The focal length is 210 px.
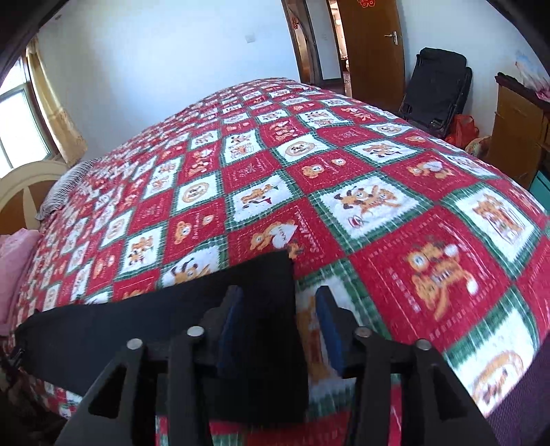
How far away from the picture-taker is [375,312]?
10.8cm

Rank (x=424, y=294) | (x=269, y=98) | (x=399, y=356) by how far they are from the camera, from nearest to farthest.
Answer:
(x=399, y=356), (x=424, y=294), (x=269, y=98)

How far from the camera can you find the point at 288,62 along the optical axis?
1745 millimetres

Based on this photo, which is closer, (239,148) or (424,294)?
(424,294)

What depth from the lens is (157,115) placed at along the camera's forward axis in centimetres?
176.3

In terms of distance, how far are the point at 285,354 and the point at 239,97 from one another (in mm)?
980

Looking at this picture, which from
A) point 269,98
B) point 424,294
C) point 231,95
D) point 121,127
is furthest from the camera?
point 121,127

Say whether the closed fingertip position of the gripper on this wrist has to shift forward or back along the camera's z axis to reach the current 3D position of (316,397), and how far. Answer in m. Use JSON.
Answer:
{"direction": "back", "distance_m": 0.042}

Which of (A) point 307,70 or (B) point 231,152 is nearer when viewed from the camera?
(B) point 231,152

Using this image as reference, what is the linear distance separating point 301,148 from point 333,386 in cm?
33.7

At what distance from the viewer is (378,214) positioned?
16.8cm

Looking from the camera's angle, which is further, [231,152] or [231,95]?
[231,95]

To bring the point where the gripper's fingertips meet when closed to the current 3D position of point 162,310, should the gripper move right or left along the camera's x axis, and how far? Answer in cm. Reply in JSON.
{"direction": "left", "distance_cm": 11.2}

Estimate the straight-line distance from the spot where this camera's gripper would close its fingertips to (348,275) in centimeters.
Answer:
4.9

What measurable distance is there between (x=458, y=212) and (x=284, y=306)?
15.9cm

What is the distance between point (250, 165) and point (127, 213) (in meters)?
0.274

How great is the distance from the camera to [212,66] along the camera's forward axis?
1.581m

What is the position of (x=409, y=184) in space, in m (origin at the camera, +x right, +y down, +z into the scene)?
(0.134, -0.053, 0.181)

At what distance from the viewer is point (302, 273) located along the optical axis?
0.155m

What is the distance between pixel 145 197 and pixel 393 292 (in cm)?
45.9

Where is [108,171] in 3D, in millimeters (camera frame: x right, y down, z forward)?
(-756, -288, 687)

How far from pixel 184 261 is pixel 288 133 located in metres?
0.328

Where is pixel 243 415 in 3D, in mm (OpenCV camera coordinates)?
(-20, 106, 89)

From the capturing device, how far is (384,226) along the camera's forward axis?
15.5 centimetres

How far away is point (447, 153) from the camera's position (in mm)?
222

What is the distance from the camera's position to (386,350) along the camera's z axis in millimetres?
61

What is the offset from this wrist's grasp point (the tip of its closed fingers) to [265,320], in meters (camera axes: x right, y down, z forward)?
(-0.009, 0.018, 0.001)
